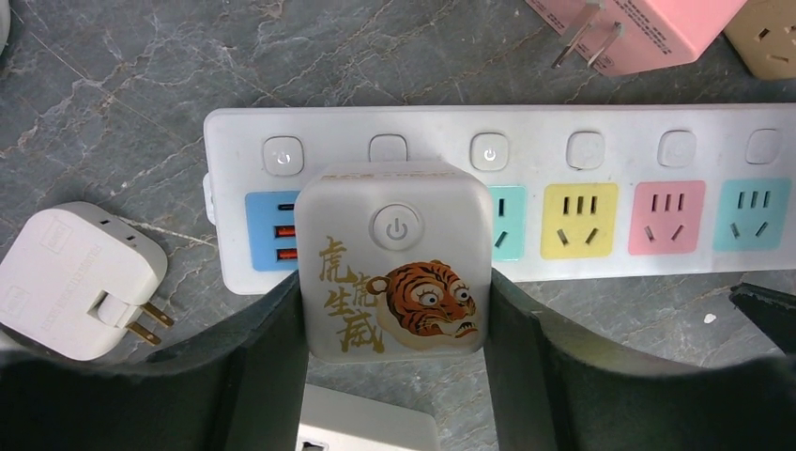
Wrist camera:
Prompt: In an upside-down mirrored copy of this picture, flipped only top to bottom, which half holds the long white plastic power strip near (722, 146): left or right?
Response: right

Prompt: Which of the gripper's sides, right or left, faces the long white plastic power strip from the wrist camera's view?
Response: right

